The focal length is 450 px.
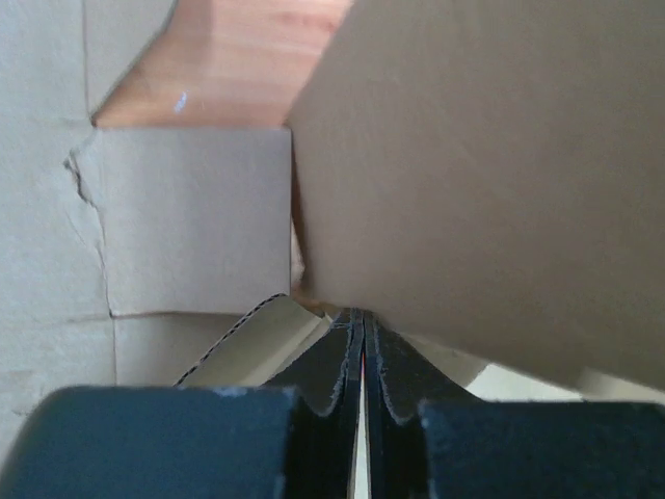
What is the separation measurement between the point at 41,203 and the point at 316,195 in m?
0.081

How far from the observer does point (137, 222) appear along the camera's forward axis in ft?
0.478

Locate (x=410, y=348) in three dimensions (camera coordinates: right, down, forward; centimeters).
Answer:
(1.8, 2.2, 10.0)

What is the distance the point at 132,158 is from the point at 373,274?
0.085 meters

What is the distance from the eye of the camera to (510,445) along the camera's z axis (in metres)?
0.030

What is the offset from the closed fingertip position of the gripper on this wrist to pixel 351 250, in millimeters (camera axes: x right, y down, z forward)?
(-4, -19, -14)

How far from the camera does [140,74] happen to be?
0.490ft

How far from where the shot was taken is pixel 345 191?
0.135 meters

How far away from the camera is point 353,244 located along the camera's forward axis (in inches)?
5.24

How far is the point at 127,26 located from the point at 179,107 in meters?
0.028

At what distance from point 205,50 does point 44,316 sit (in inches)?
3.88

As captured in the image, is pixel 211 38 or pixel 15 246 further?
pixel 211 38

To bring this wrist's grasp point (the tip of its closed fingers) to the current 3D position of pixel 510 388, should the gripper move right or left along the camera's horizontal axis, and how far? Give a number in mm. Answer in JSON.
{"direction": "right", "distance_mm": 68}

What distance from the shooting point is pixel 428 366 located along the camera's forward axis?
0.090 metres

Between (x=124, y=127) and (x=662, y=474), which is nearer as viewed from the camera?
(x=662, y=474)

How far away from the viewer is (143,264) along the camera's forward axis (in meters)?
0.146

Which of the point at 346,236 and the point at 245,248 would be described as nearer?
the point at 346,236

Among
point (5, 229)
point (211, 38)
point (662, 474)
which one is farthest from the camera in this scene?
point (211, 38)

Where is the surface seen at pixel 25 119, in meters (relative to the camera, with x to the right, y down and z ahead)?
(-0.089, -0.038, 0.137)

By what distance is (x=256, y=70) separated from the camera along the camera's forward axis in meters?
0.161

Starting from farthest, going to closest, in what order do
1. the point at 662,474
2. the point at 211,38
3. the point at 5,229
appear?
1. the point at 211,38
2. the point at 5,229
3. the point at 662,474

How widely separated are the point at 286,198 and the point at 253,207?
0.040 ft

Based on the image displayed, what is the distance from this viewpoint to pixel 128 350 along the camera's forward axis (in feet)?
0.476

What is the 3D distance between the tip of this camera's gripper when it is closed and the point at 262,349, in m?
0.037

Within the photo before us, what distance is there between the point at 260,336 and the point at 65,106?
0.302 feet

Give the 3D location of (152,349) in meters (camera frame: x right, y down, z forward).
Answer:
(-0.057, 0.032, 0.147)

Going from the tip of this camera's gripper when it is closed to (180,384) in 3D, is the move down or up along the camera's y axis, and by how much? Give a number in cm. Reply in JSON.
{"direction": "down", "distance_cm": 2.4}
